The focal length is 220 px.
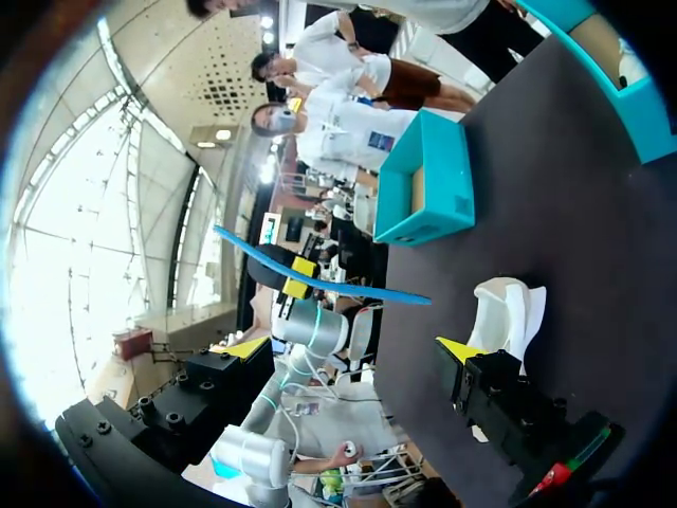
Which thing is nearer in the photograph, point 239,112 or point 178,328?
point 178,328

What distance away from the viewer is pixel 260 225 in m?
7.072

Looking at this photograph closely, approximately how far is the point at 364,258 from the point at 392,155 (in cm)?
135.6

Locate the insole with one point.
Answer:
[318, 279]

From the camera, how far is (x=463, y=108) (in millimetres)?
1160

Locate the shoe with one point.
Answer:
(508, 311)

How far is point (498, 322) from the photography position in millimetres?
268

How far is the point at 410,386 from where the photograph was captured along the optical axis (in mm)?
621

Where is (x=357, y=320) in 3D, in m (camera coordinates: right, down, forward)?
(0.025, 0.407, 1.481)

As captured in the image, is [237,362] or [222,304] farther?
[222,304]

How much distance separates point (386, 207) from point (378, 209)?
0.108ft

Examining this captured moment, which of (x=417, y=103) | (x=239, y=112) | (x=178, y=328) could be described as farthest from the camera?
(x=239, y=112)

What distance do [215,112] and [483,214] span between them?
7694 mm

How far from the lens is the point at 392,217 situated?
799 mm

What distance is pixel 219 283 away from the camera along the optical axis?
6509 millimetres

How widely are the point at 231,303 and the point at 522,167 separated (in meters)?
8.266

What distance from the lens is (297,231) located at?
7198mm

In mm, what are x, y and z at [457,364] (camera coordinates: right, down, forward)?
(44, 44, 80)

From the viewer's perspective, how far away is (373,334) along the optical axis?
5.190 ft
